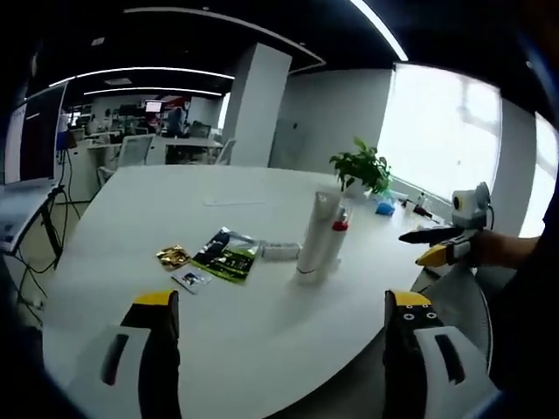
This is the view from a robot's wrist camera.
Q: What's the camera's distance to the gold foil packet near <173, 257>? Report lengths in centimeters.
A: 32.1 centimeters from the camera.
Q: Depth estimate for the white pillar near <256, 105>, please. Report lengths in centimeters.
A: Around 268.9 centimeters.
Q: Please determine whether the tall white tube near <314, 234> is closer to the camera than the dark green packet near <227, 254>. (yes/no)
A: yes
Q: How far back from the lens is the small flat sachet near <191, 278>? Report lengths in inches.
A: I'd estimate 11.3 inches.
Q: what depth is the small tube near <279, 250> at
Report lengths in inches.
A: Around 15.6 inches.
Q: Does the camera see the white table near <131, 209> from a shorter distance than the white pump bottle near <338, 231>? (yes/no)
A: no
